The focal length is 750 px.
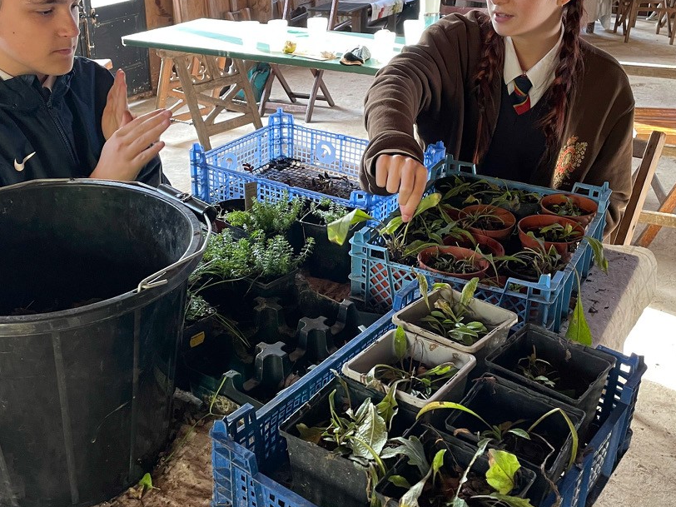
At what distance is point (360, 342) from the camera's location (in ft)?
3.86

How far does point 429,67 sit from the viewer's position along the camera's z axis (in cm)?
183

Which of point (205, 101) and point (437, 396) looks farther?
point (205, 101)

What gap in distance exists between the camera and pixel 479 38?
1921 mm

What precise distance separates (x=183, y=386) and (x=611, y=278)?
992 millimetres

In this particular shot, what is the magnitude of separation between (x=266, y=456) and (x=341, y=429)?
0.12m

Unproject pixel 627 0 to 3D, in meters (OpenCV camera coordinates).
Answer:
(3.17, -2.78, 8.28)

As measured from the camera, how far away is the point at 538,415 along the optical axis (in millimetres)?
1019

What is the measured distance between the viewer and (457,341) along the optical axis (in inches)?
45.0

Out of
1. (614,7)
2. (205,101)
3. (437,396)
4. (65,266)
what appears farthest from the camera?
(614,7)

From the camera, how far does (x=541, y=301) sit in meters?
1.29

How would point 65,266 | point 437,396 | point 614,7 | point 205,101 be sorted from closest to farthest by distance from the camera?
1. point 437,396
2. point 65,266
3. point 205,101
4. point 614,7

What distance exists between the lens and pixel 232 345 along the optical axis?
1299 millimetres

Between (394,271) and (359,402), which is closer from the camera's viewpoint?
(359,402)

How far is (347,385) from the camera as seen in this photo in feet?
3.41

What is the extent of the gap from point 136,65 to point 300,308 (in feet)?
16.3

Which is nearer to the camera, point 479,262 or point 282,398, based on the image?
point 282,398

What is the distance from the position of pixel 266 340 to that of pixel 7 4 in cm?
77

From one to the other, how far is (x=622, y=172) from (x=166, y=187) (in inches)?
48.3

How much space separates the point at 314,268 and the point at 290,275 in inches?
10.5

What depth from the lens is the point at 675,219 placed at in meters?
3.35

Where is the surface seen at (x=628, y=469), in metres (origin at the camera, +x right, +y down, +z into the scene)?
(0.88, 0.65, 2.36)

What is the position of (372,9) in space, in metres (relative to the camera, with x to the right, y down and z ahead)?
(0.32, -2.30, 7.03)
